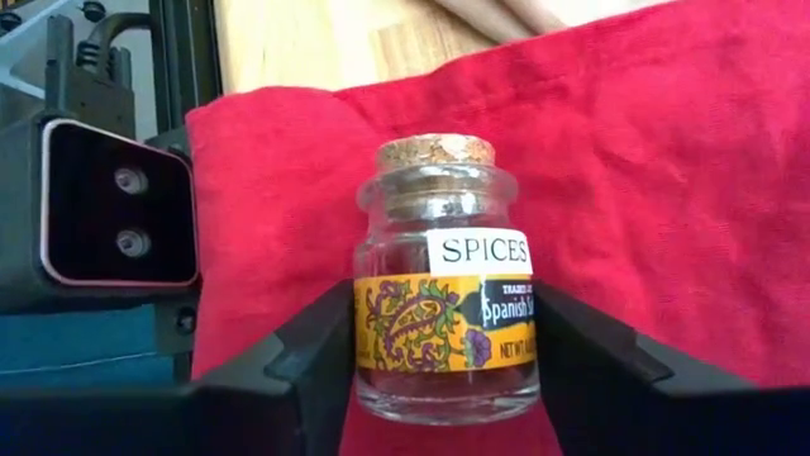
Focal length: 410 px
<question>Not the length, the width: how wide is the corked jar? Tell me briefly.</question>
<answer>Approximately 4 cm.</answer>
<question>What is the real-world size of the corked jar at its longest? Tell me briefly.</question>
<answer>close to 6 cm</answer>
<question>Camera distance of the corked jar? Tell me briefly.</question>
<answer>Maybe 8 cm.</answer>
